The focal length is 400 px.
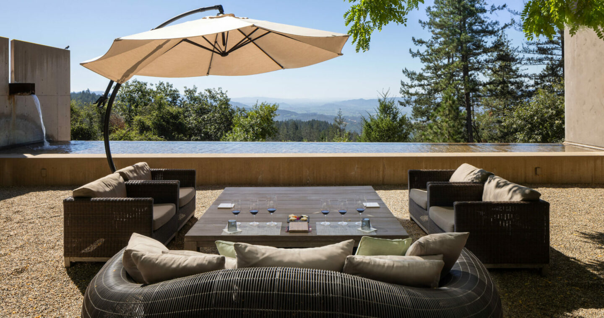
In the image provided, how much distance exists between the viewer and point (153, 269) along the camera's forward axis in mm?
1720

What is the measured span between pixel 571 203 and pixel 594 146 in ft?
16.3

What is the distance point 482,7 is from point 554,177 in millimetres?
19056

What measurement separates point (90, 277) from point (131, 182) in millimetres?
1200

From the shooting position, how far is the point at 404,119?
2106 cm

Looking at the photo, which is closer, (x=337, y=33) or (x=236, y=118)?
(x=337, y=33)

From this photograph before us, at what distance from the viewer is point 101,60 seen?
11.0ft

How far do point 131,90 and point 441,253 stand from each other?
32853mm

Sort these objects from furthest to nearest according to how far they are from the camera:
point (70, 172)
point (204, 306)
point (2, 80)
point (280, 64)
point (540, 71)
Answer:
point (540, 71)
point (2, 80)
point (70, 172)
point (280, 64)
point (204, 306)

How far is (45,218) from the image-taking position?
186 inches

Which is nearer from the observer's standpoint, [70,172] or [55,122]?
[70,172]

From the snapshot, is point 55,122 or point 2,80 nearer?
point 2,80

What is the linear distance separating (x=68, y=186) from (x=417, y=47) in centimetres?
2177

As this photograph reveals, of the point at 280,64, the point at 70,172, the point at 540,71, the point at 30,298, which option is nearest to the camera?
the point at 30,298

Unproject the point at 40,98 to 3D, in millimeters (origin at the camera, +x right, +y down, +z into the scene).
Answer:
(-7301, -1698, 11180)

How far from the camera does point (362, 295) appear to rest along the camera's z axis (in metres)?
1.49

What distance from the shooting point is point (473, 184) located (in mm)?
3998

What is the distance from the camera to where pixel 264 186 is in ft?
22.4

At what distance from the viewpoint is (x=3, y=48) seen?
29.5 feet

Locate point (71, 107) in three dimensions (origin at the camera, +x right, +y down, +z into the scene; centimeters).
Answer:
(-1483, -335, 2577)

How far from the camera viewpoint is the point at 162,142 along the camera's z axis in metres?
11.5

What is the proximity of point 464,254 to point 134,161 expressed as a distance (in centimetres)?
581

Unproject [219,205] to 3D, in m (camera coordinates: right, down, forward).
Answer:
(-0.78, 0.44, 3.80)
